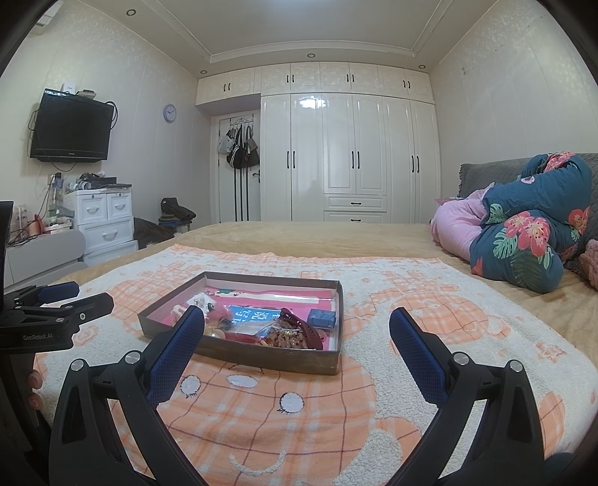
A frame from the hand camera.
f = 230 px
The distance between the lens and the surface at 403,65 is 2.15 metres.
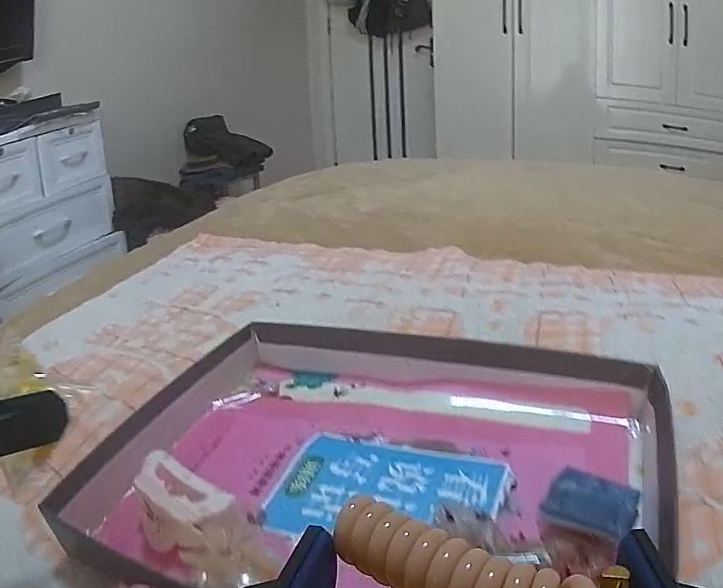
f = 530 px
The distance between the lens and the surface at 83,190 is 1.52 metres.
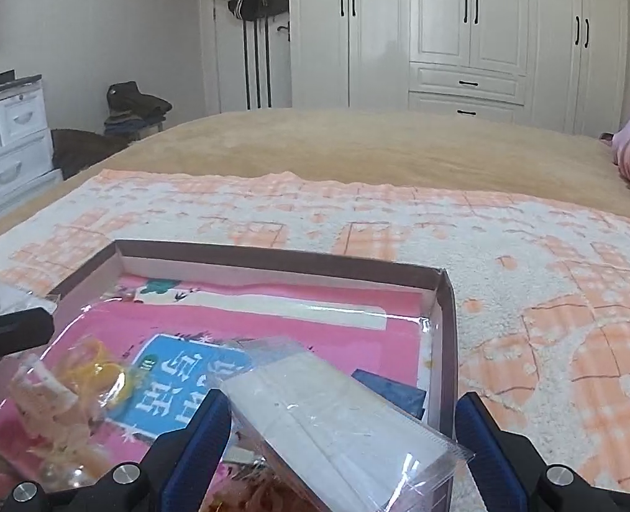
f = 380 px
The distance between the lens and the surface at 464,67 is 2.15 metres.
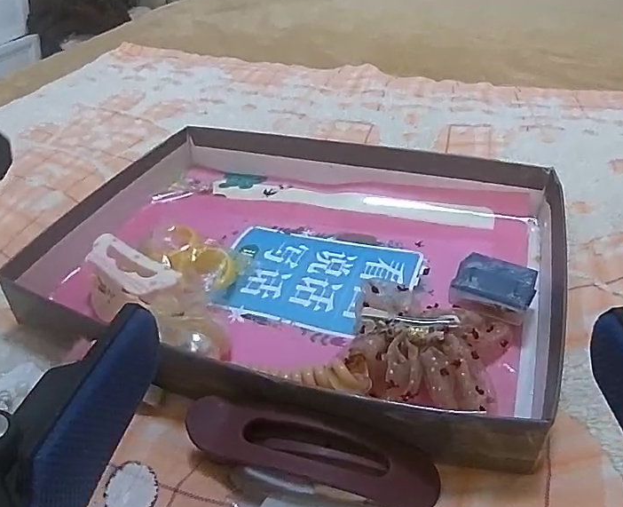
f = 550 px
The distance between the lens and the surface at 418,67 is 0.68 metres.
